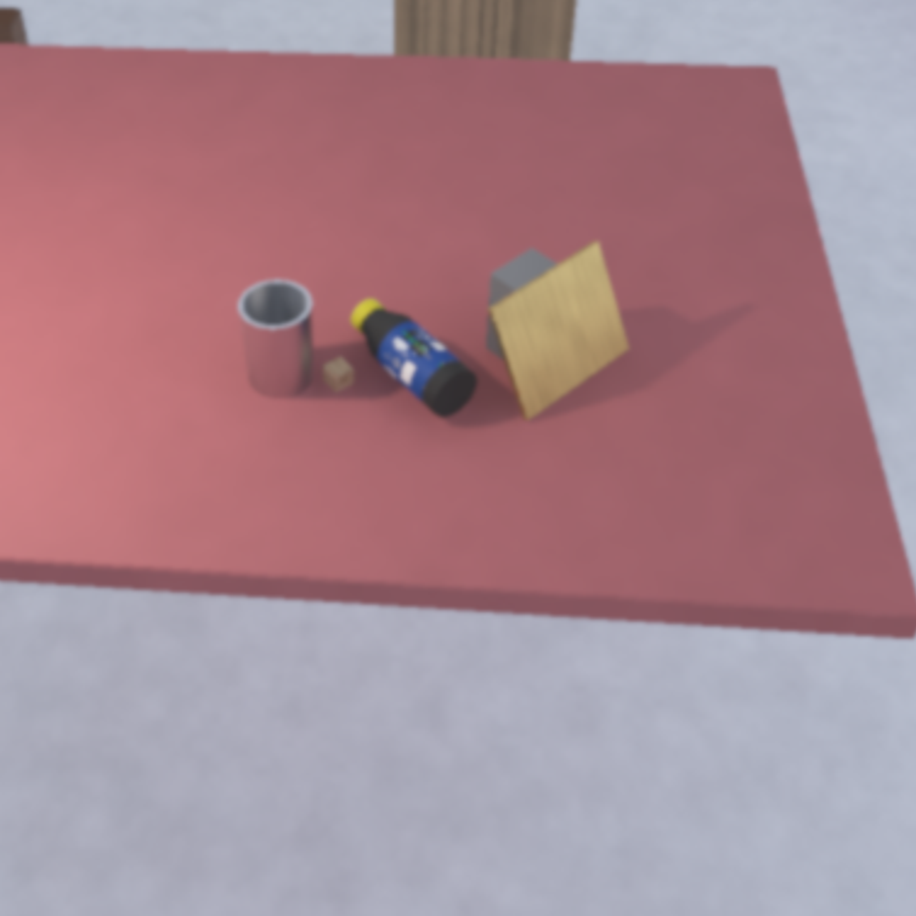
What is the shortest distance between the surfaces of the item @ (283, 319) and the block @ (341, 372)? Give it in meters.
0.008
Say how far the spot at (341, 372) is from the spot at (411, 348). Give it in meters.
0.064
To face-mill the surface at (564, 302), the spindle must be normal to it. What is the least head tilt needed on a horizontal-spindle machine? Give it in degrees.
28
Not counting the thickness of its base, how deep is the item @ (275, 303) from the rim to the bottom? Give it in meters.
0.073
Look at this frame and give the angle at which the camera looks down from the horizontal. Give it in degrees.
48
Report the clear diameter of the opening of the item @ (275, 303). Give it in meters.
0.053
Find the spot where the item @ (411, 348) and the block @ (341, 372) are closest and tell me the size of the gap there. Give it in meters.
0.023
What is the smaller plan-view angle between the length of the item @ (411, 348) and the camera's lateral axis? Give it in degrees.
51
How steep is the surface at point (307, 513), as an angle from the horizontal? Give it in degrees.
0
